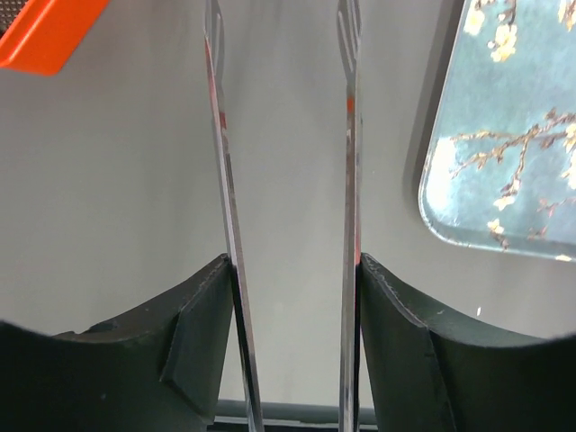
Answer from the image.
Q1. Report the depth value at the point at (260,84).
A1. 0.265 metres from the camera.

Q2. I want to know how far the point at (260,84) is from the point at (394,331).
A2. approx 0.223 metres

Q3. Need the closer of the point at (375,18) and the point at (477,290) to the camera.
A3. The point at (375,18) is the nearer one.

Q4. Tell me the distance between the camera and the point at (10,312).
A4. About 0.306 metres.

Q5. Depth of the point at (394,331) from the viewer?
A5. Its depth is about 0.091 metres.

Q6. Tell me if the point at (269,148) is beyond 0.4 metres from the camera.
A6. Nope.

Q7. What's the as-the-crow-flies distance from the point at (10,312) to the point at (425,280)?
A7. Around 0.370 metres, point to point.

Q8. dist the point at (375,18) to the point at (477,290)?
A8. Just about 0.250 metres.

